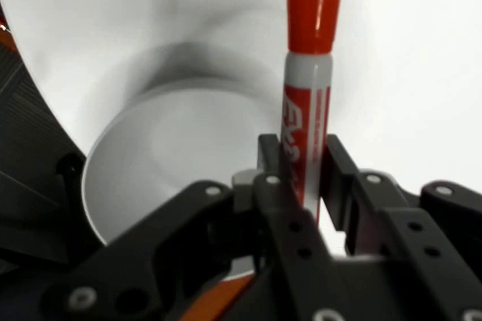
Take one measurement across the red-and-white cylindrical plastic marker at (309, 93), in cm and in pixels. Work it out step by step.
Actual size ≈ 1.6 cm
Edge pixels: (283, 91), (330, 95)
Size in pixels = √((330 − 283)² + (95 − 91)²) = 47 px
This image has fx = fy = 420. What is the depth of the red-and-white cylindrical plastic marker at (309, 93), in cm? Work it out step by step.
Depth = focal length × actual size / size in pixels = 420 × 1.6 / 47 = 14.3 cm
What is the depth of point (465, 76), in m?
0.358
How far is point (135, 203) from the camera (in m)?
0.331
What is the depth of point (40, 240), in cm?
136.9
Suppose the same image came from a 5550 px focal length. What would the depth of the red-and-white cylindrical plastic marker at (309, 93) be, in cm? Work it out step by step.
Depth = focal length × actual size / size in pixels = 5550 × 1.6 / 47 = 188.9 cm
